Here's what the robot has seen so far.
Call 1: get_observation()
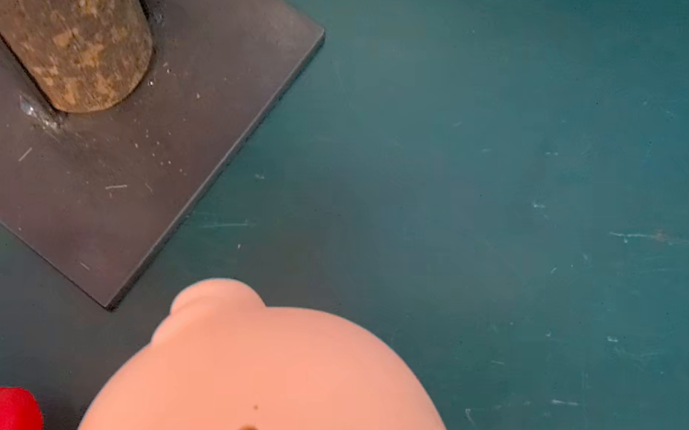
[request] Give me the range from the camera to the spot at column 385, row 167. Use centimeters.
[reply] 21.0 centimeters
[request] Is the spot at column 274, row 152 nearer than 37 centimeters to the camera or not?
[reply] yep
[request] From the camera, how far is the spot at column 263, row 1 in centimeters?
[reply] 22.7 centimeters
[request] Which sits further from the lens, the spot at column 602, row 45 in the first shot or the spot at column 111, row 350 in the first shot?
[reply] the spot at column 602, row 45 in the first shot
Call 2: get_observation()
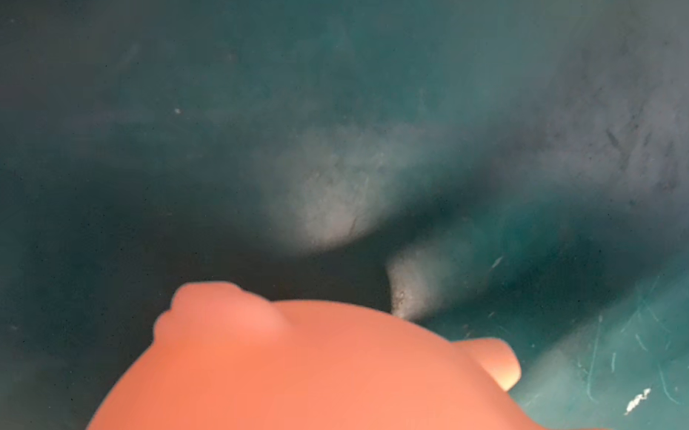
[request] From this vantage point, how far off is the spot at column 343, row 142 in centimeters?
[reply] 13.9 centimeters
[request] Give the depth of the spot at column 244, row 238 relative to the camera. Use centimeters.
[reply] 13.4 centimeters
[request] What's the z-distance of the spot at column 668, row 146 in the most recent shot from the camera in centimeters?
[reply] 18.1 centimeters
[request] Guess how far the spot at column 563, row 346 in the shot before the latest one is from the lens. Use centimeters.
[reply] 19.3 centimeters
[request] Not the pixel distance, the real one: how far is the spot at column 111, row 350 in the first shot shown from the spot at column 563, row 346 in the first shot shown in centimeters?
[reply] 17.3 centimeters
